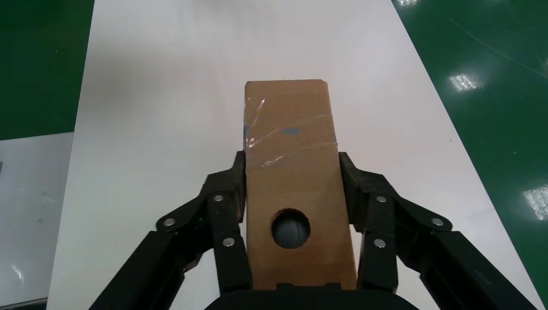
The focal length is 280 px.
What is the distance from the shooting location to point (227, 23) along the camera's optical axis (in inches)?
19.30

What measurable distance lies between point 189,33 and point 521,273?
1.902 ft

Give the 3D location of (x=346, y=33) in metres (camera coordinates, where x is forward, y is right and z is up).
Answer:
(0.479, 0.120, 0.213)

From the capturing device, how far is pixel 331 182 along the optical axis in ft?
0.48

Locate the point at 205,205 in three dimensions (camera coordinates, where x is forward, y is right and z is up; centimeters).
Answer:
(11.9, -3.0, -2.0)

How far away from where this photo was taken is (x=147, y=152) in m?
0.39

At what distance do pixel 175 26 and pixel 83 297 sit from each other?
16.83 inches

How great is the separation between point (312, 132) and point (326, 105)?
19 millimetres

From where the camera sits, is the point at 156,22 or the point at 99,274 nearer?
the point at 99,274

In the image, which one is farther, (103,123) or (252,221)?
(103,123)

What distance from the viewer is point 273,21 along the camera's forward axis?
0.49 metres

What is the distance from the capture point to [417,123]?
0.41 meters

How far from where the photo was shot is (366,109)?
41.8cm

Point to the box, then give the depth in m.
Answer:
(291, 162), 0.149 m

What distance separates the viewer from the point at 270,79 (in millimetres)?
441

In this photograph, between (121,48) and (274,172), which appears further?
(121,48)

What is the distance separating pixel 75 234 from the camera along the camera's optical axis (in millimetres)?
349

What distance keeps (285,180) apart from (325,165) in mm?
23
